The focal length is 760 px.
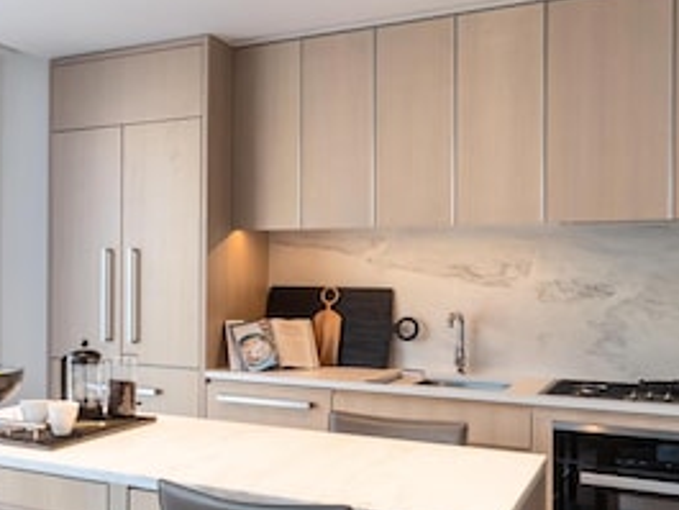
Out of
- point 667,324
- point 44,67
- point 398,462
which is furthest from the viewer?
point 44,67

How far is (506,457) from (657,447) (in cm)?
114

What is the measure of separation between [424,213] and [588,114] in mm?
822

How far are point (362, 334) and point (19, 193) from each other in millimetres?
2221

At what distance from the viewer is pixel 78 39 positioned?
3.94 meters

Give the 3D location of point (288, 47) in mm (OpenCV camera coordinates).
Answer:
(-274, -1058, 3906)

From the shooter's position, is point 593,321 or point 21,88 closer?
point 593,321

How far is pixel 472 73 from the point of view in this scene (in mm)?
3521

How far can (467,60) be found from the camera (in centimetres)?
353

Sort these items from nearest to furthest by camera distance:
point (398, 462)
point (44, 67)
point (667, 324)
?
point (398, 462) → point (667, 324) → point (44, 67)

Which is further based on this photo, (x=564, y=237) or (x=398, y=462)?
(x=564, y=237)

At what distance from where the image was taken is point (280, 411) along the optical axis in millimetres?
3567

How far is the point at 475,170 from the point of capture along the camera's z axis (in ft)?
11.5

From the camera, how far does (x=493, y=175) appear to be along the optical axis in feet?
11.4

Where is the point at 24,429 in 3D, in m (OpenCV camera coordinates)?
(-0.94, 0.52, 2.18)

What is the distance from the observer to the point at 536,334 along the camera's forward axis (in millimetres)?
3735

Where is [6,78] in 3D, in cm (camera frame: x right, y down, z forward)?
(-202, -106, 448)

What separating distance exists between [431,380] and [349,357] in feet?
1.50

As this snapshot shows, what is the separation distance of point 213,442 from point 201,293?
5.31 ft

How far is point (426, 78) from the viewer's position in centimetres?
361

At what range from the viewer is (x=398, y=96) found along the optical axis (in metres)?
3.67

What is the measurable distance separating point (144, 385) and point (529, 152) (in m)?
2.22

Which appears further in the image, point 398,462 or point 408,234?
point 408,234
